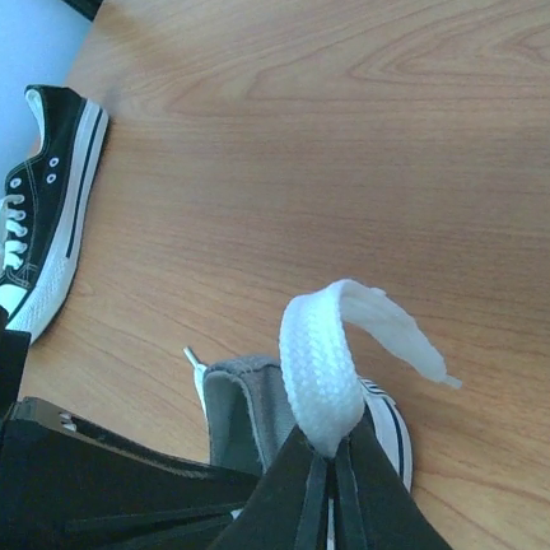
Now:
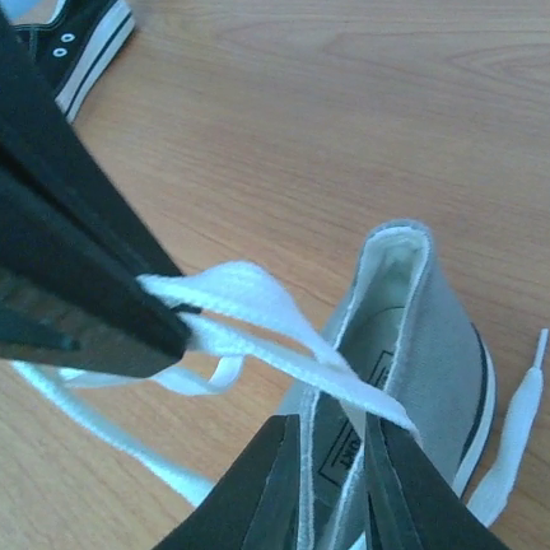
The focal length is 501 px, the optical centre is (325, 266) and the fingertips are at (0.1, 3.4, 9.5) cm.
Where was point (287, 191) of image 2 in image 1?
[234, 263]
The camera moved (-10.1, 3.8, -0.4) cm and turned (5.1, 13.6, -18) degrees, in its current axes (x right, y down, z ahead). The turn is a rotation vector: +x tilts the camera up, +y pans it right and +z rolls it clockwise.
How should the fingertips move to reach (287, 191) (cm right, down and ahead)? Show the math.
In image 1: (234, 263)
Lens distortion: small
With the camera's turn undone = (234, 263) rotated by (-5.1, -13.6, 18) degrees = (104, 259)
Shift in x = 104 - 287 = -183 px
Pixels from centre = 104 - 325 = -221 px
Depth = (focal length × move right - pixels from centre × move ahead) / shift = (501 × (-10.1) - (-221) × (-0.4)) / (-183) = (-5060.1 - 88.4) / (-183) = -5148.5 / (-183) = 28.1 cm
Right of the camera = (x - centre x) × depth / focal length = (287 - 325) × 28.1 / 501 = -2.1 cm
Down from the camera = (y - centre y) × depth / focal length = (191 - 266) × 28.1 / 501 = -4.2 cm
Offset = (right, down, depth) - fingertips = (-2.1, -4.2, 28.1) - (0.1, 3.4, 9.5) = (-2.2, -7.6, 18.6) cm
Between the fingers? no
